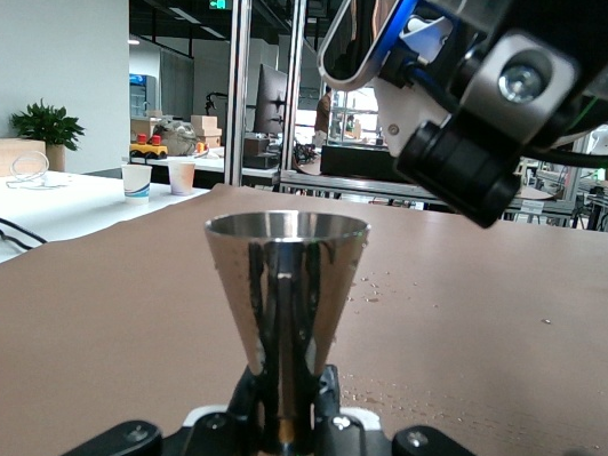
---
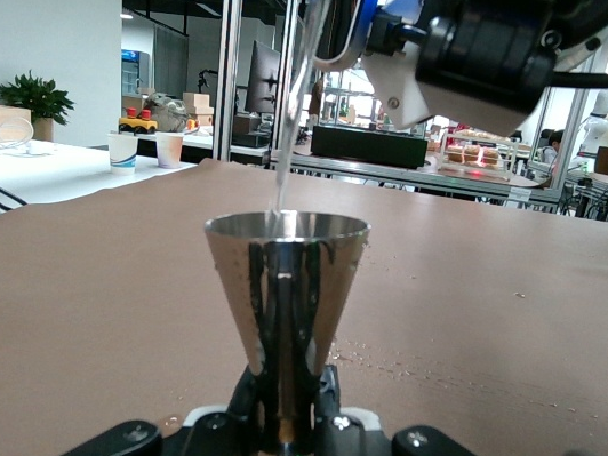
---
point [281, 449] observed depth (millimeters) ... 128
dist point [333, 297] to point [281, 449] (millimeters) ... 51
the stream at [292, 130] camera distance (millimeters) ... 214
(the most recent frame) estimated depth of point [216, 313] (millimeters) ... 401
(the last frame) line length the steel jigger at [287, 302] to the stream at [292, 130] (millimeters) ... 123
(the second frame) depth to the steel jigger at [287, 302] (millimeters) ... 109
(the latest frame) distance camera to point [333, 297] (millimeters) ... 115
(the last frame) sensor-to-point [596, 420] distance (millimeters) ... 306
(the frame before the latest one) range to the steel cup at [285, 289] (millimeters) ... 107
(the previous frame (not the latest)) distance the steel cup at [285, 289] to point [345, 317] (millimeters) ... 398
